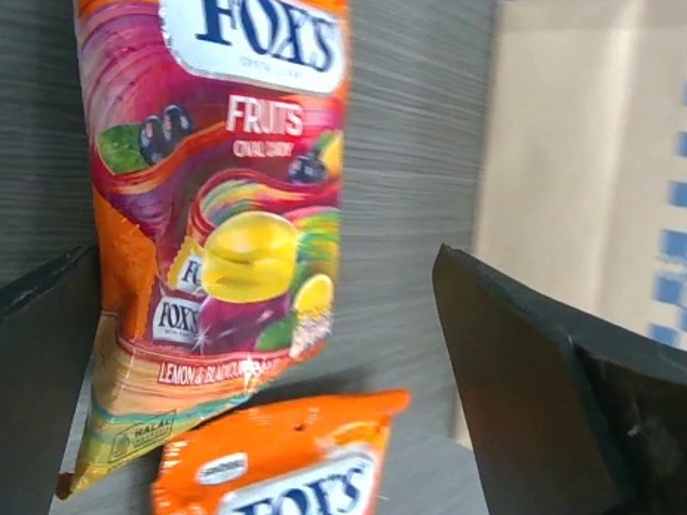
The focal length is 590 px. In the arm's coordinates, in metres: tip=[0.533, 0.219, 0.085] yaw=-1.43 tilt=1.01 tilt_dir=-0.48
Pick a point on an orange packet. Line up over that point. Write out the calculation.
Orange packet: pixel (281, 471)
Going straight down, the gripper lands at: (223, 248)
Offset right in the image ≈ 0.056 m
Offset up in the image ≈ -0.108 m
Image right, in the arm's axes = (cos(yaw), sin(yaw)) = (cos(-1.43), sin(-1.43)) = (0.140, -0.990)
Image up, in the arm's axes = (-sin(yaw), cos(yaw)) = (0.990, 0.140)
Move = offset right * image right + offset up * image up = 0.056 * (0.140, -0.990) + (-0.108) * (0.990, 0.140) = (-0.099, -0.071) m
New position = tip + move = (0.533, 0.219) + (-0.099, -0.071) = (0.434, 0.148) m
Length of the move = sqrt((-0.099)^2 + (-0.071)^2) = 0.122 m
Lined up already (within 0.02 m)? 0.122 >= 0.02, so no
